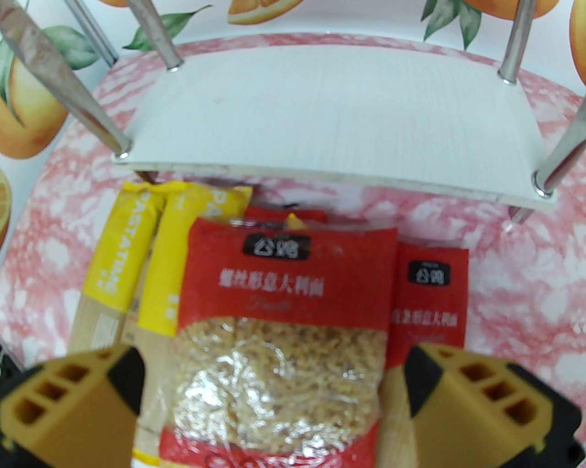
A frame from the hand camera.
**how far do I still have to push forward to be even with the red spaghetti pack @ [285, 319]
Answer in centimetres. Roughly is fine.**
9

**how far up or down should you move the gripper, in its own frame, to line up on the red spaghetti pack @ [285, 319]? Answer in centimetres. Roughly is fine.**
7 down

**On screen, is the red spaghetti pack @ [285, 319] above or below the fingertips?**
above

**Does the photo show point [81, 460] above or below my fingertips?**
below

